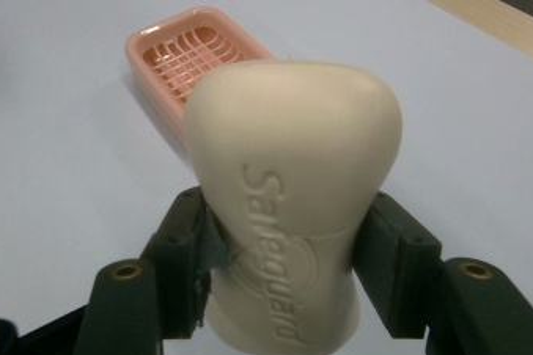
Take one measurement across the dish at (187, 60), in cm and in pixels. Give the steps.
Real size ≈ 9.8 cm
Edges: (143, 104), (229, 18)
Size in pixels = sqrt((229 - 143)^2 + (104 - 18)^2) = 122 px
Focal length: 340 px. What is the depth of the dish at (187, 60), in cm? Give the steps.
Depth = focal length * real size / size in pixels = 340 * 9.8 / 122 = 27.3 cm
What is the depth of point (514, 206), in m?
0.220
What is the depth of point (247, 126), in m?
0.072
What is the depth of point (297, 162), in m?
0.073
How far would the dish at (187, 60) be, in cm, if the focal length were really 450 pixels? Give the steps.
Depth = focal length * real size / size in pixels = 450 * 9.8 / 122 = 36.1 cm
